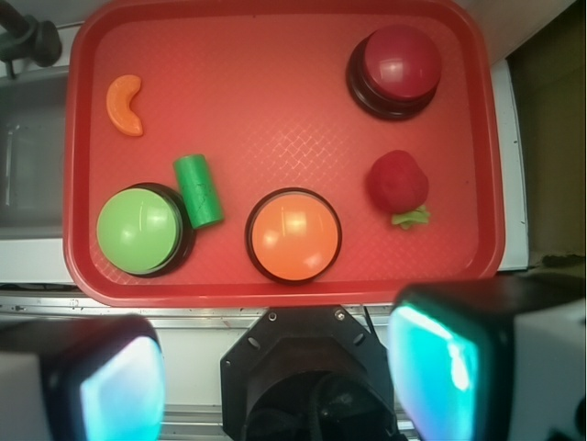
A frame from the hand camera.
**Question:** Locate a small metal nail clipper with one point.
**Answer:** I don't see a small metal nail clipper.

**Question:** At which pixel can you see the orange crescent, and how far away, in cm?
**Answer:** (126, 104), 28.8 cm

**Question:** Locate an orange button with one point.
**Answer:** (293, 235)

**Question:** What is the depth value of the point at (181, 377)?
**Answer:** 29.2 cm

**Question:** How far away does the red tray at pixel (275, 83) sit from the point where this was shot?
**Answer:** 30.0 cm

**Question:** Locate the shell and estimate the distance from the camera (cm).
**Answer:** I can't tell, because I don't see any shell.

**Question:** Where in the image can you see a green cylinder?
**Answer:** (199, 190)

